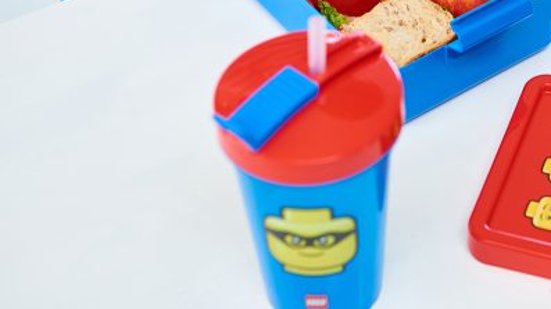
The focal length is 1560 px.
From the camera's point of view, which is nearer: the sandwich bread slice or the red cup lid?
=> red cup lid
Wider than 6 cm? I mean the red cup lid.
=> Yes
